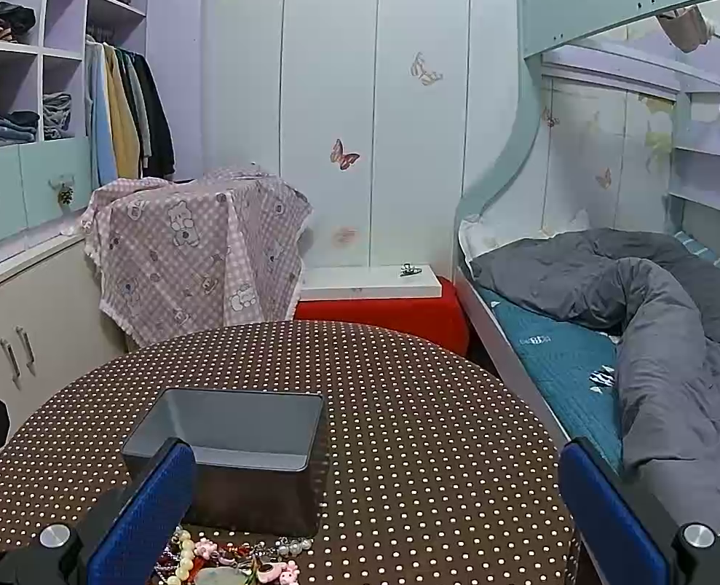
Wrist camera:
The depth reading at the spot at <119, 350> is 1.32 metres.
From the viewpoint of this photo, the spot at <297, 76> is 1.73 metres away.
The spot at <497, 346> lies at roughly 1.36 metres from the camera.
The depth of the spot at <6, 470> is 0.32 metres.
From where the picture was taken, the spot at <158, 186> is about 1.42 metres away.
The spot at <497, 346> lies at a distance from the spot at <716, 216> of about 1.30 metres.
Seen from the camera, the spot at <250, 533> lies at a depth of 0.29 metres.
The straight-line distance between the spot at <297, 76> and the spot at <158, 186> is 0.75 metres.
